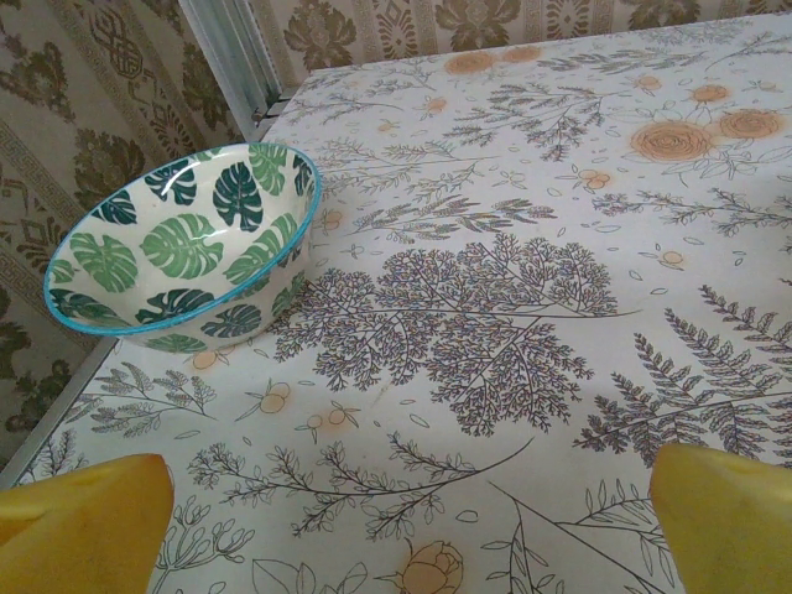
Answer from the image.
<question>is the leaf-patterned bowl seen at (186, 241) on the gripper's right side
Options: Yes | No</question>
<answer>No</answer>
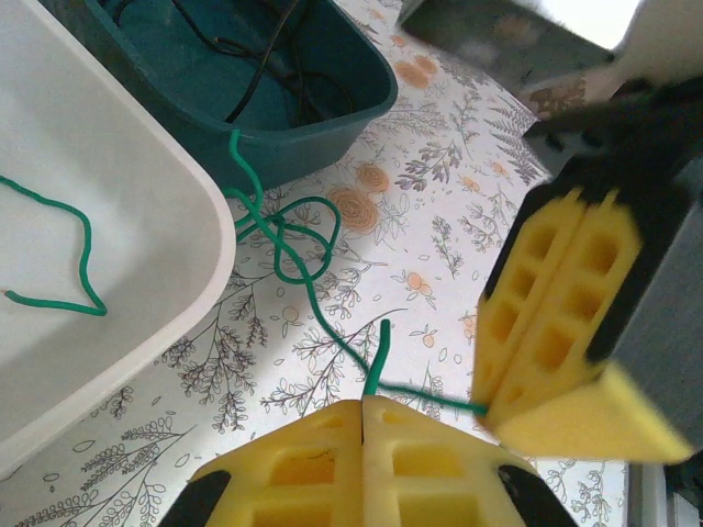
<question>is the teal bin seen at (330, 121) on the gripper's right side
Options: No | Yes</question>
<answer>No</answer>
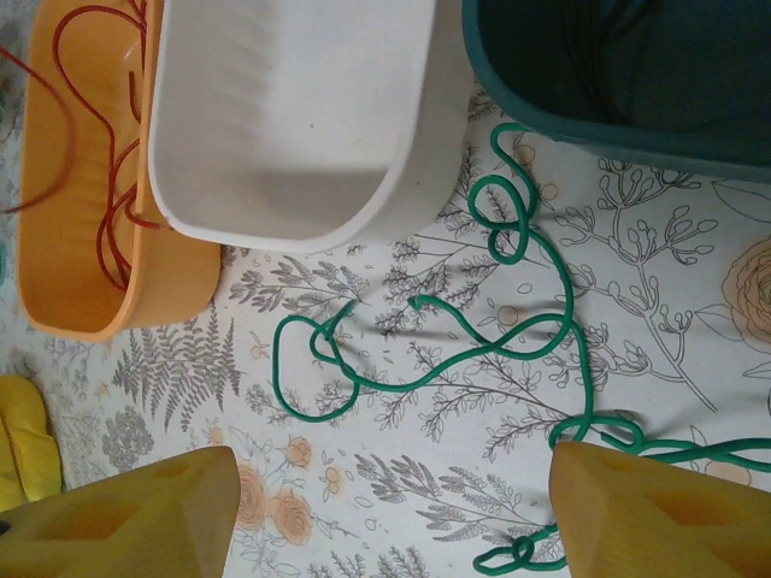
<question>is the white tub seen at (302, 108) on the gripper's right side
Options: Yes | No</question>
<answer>No</answer>
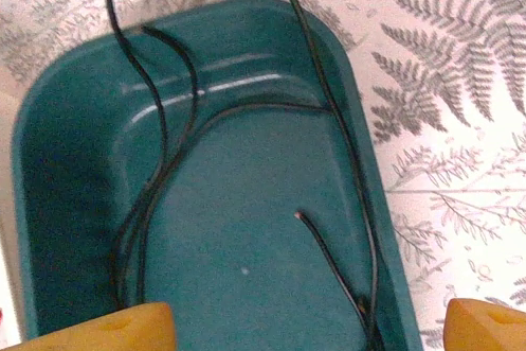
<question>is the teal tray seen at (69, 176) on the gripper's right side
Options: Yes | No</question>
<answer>No</answer>
